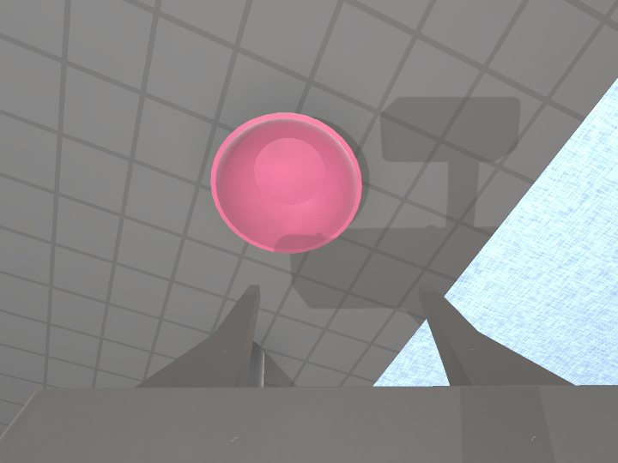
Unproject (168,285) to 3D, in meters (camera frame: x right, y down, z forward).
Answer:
(-0.123, 0.047, 0.309)

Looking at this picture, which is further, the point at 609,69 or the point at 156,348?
the point at 156,348

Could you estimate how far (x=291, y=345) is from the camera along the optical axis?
345mm

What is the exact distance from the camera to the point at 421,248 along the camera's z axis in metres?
0.286

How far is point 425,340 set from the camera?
53.49 inches

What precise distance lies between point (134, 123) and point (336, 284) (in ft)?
0.649

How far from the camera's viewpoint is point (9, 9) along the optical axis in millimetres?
207

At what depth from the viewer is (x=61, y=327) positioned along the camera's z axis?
1.102ft

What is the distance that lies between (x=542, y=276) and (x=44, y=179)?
1.378 metres

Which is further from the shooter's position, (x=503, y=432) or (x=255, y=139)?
(x=255, y=139)

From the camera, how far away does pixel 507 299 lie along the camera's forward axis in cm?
125.1

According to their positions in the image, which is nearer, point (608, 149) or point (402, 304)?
point (402, 304)

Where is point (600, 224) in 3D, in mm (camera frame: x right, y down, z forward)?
(906, -23, 1095)

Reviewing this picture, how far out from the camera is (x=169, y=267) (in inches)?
11.77

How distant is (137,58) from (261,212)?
12.4cm

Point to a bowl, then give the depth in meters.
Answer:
(286, 183), 0.255 meters

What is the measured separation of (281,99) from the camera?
0.230 meters

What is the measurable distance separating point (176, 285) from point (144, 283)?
2.8 centimetres
